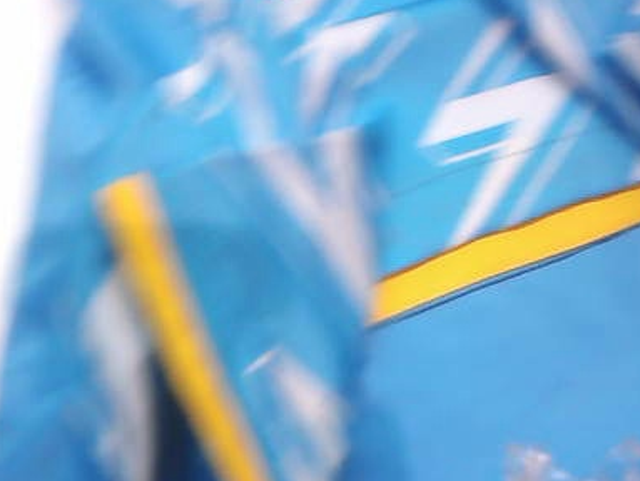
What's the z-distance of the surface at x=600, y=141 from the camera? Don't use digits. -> thirty-four centimetres
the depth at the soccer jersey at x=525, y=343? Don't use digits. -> twenty-nine centimetres
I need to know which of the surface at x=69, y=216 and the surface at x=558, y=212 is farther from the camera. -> the surface at x=558, y=212
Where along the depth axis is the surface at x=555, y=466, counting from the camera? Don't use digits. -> twenty-eight centimetres
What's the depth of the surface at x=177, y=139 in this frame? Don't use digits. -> twenty-six centimetres
